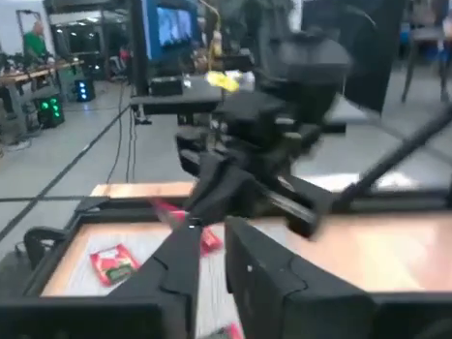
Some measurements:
Input: How much should the hand move up or down, in its own frame, to line up with the red sachet at [113, 262]?
Output: Down by 0.255 m
Input: Left of the end effector or right of it, where's the red sachet at [113, 262]?
Output: Left
Input: Camera distance of the red sachet at [113, 262]?
Output: 0.503 m
